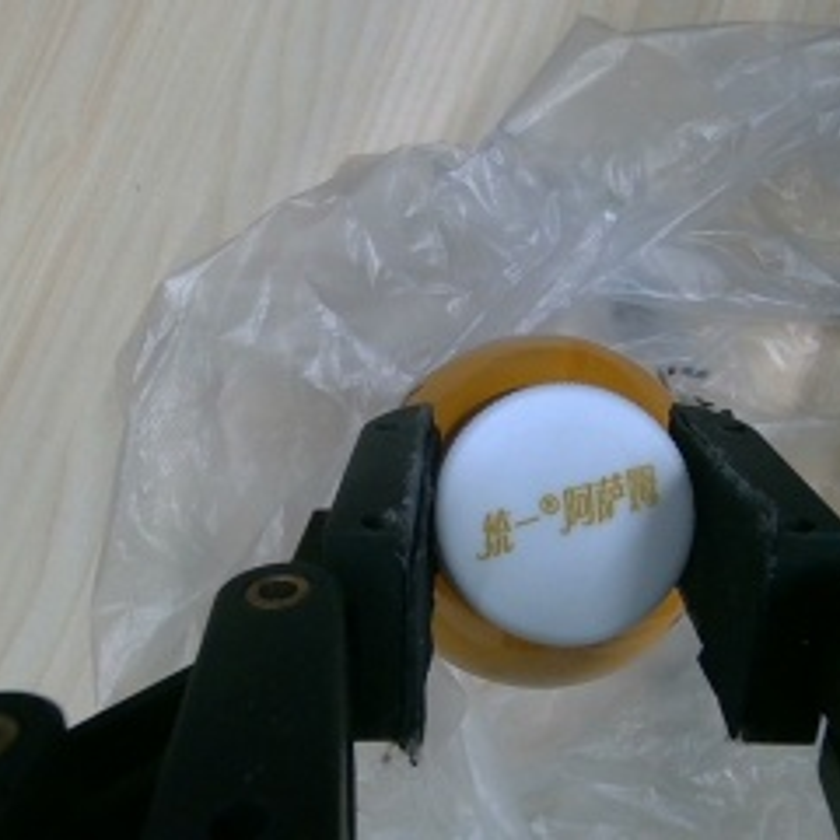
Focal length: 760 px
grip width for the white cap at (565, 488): 1.2 in
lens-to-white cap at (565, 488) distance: 3.6 in
